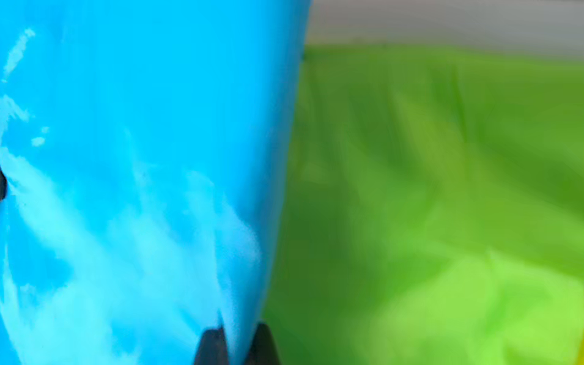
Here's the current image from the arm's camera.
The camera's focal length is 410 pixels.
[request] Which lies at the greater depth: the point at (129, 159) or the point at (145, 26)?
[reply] point at (129, 159)
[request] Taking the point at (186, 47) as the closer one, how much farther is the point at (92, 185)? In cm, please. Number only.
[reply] 5.1
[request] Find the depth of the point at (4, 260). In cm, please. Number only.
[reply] 19.8
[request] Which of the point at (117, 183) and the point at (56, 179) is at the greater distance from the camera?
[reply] point at (56, 179)
